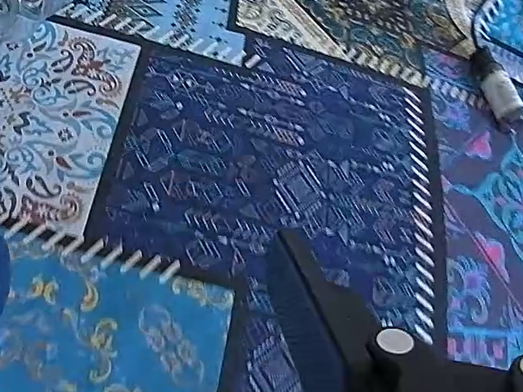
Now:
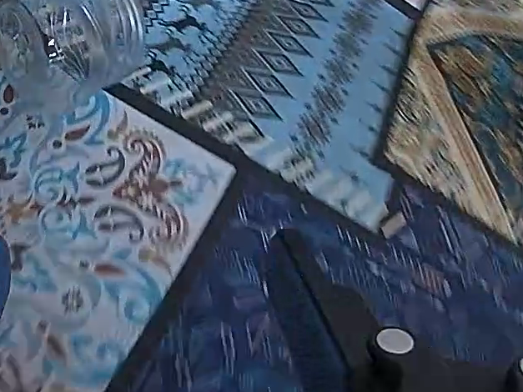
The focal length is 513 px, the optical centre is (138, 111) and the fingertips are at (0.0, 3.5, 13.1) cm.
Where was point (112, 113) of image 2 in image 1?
[57, 32]
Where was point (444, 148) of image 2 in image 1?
[279, 14]
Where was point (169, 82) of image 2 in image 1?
[87, 9]
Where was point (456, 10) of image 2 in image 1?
out of view
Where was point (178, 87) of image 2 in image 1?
[93, 11]
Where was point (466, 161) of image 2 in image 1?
[299, 19]
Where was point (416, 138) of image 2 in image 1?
[257, 11]
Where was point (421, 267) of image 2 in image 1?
[280, 82]
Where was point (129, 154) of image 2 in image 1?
[74, 51]
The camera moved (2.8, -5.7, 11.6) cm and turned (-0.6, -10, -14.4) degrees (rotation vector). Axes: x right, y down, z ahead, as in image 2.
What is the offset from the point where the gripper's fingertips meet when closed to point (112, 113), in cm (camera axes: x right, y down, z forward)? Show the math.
Same point in image 1: (57, 32)
Lens distortion: small
Corrected for the turn = (57, 32) rotated by (0.6, 10, 14.4) degrees = (169, 21)
Parallax in y = 21 - 113 = -92 px
Pixels from centre = 21 - 111 = -90 px
Depth = (focal length * move down - pixels from centre * move ahead) / parallax = (513 * (-5.7) - (-90) * 11.6) / (-92) = (-2924.1 - (-1044)) / (-92) = -1880.1 / (-92) = 20.4 cm
Right of the camera = (x - centre x) * depth / focal length = (112 - 138) * 20.4 / 513 = -1.0 cm
Down from the camera = (y - centre y) * depth / focal length = (113 - 111) * 20.4 / 513 = 0.1 cm
Offset = (right, down, depth) - fingertips = (-1.0, 0.1, 20.4) - (0.0, 3.5, 13.1) = (-1.0, -3.4, 7.3) cm
Between the fingers? no
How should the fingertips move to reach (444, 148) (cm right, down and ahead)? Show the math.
Same point in image 1: (279, 14)
Lens distortion: too large to triangulate
Depth by eye ≈ 21.7 cm
Right of the camera ≈ 14.9 cm
Down from the camera ≈ 1.8 cm
Offset = (right, down, depth) - fingertips = (14.9, 1.8, 21.7) - (0.0, 3.5, 13.1) = (14.9, -1.7, 8.6) cm
Between the fingers? no
